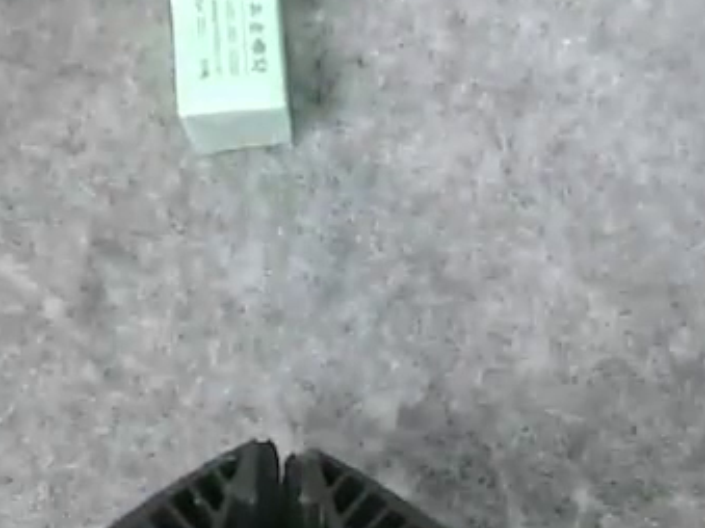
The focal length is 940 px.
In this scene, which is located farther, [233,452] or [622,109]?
[622,109]

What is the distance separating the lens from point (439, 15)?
15.6 cm

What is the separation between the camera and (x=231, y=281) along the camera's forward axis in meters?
0.146

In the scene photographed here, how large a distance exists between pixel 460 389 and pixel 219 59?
6.0 cm

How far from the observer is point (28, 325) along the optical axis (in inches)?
5.73

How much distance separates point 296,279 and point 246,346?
1.3 centimetres

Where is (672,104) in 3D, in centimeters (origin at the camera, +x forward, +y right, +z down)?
(15.1, 5.1, -2.5)

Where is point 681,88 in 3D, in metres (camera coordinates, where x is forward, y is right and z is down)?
(0.151, 0.052, -0.028)

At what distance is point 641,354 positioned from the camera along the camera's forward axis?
0.463 ft

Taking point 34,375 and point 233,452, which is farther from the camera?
point 34,375

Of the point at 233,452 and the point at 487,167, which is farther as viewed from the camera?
the point at 487,167

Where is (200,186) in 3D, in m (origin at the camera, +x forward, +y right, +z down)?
(0.150, -0.024, -0.012)

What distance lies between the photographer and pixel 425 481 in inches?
5.41

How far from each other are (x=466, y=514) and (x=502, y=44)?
0.075 meters

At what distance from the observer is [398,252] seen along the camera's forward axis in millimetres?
146

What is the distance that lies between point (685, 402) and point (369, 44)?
0.246 feet

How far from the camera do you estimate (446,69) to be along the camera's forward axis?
154 mm

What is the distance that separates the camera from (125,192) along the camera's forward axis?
0.150 m

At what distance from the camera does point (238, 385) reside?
142 millimetres

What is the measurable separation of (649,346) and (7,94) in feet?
0.360

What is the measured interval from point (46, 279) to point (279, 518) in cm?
5.6
